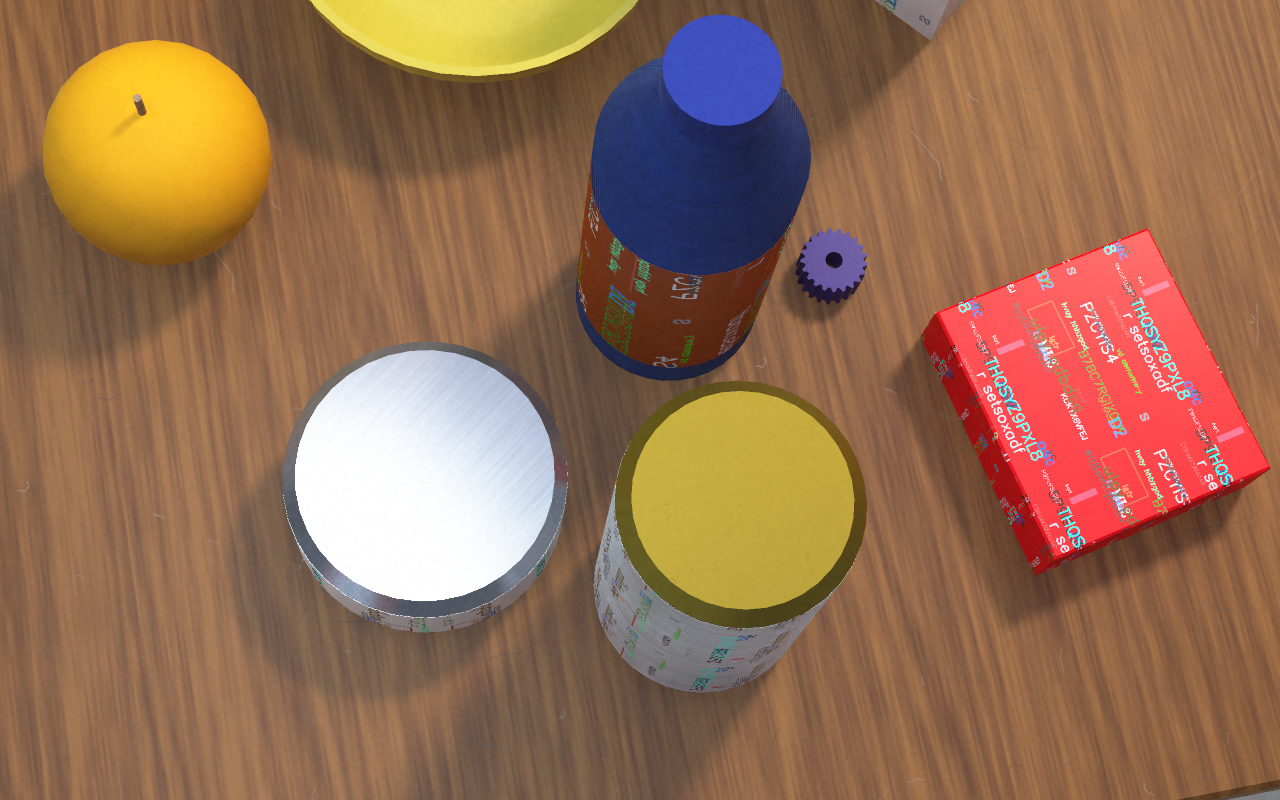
Question: Checking: how far is the bottle @ x=690, y=201 from my camera right now? In centimetres, please.
Answer: Approx. 56.9 centimetres.

Question: Need depth of the box @ x=1092, y=400 from the camera. In centimetres, please.
Answer: Approx. 67.7 centimetres.

Question: Find the distance between the can @ x=425, y=486 and the camera. In centimetres, please.
Answer: Approx. 64.6 centimetres.

Question: Please tell me the depth of point x=36, y=653 as seen from the camera. In centimetres, please.
Answer: Approx. 66.0 centimetres.

Question: What depth does the camera see point x=639, y=437 at? In centimetres, please.
Answer: Approx. 56.7 centimetres.

Question: Figure out the depth difference between point x=1130, y=151 and the closer point x=747, y=578
In centimetres, please.
Answer: Approx. 17.4 centimetres.

Question: Tell me how far into the scene point x=504, y=205 sits, measured from the camera. In centimetres, please.
Answer: Approx. 71.0 centimetres.

